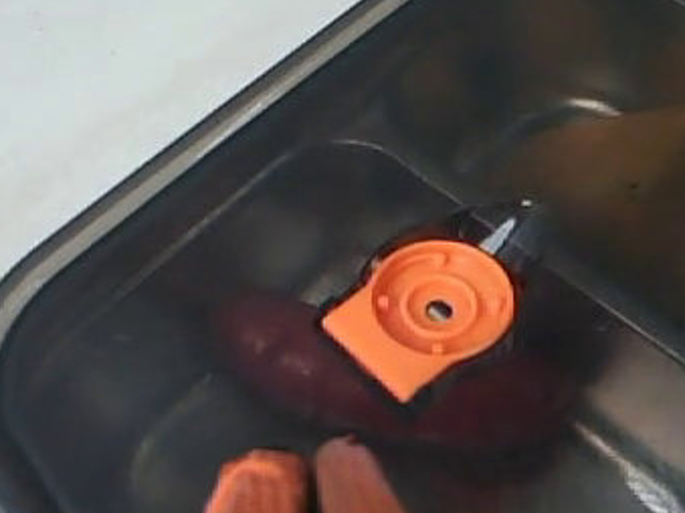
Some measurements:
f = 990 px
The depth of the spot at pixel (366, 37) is 26 cm.
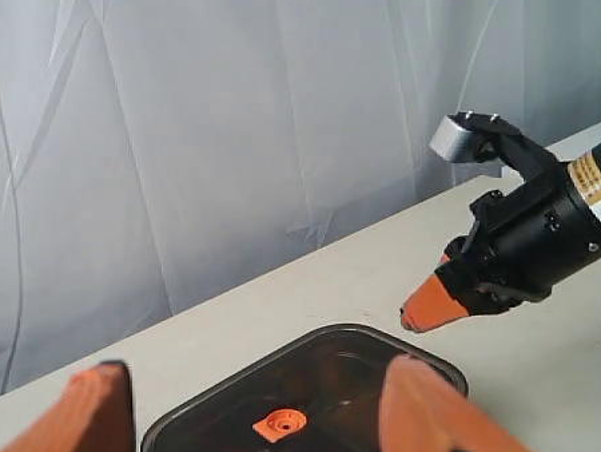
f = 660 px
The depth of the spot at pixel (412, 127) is 105 cm.
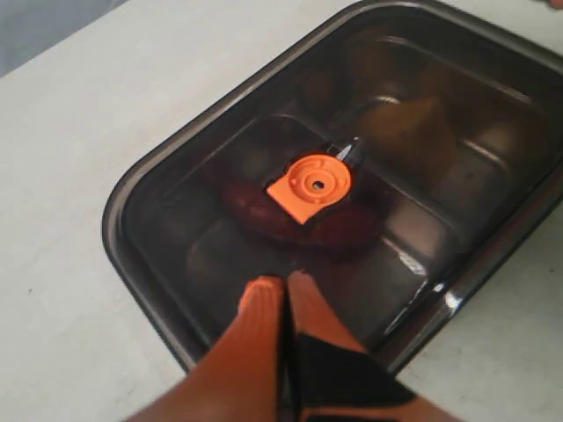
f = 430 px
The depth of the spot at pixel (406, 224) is 25 cm.
